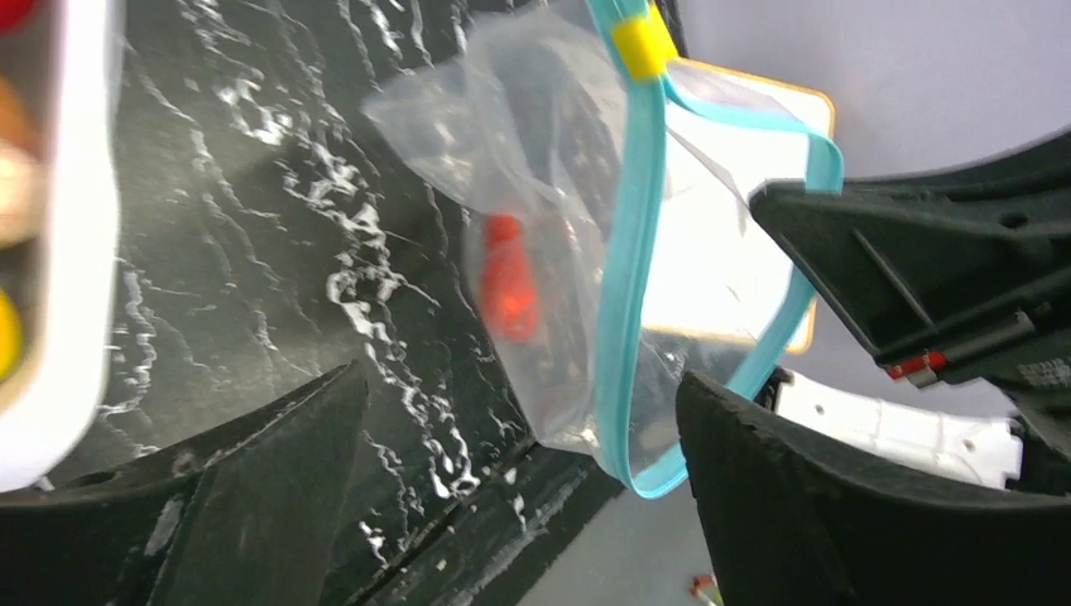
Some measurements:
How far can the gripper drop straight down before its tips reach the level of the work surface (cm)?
25.7cm
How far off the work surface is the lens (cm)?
36.7cm
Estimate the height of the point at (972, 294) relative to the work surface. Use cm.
33.3cm
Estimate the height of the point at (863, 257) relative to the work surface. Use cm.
30.2cm
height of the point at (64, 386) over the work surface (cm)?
14.7cm
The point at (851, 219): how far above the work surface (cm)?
30.1cm
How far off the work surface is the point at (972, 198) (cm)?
33.2cm
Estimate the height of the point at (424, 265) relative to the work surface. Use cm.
0.0cm
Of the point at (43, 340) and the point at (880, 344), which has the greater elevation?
the point at (880, 344)
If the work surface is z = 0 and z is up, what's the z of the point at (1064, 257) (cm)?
35.7cm
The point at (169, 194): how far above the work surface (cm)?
0.0cm
